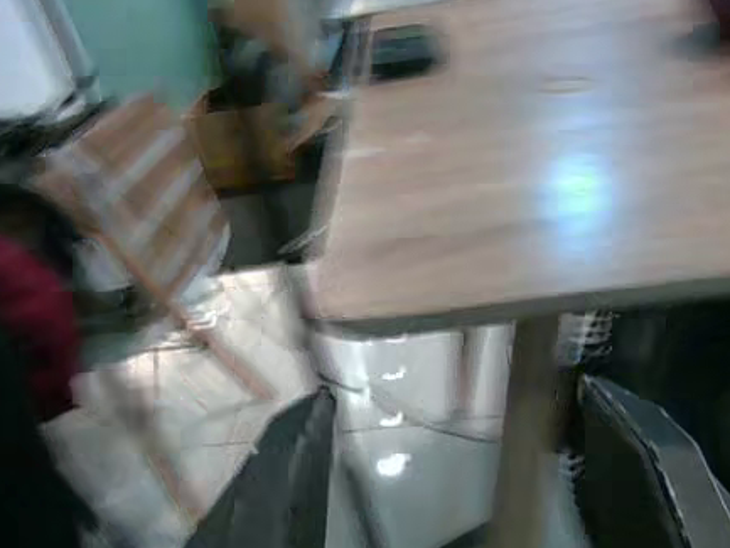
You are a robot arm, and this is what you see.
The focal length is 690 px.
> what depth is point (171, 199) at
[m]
1.110 m
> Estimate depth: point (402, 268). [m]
0.401 m
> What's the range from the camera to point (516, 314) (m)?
0.341 m
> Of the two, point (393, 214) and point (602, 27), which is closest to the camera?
point (393, 214)
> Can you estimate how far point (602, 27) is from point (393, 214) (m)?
0.491 m
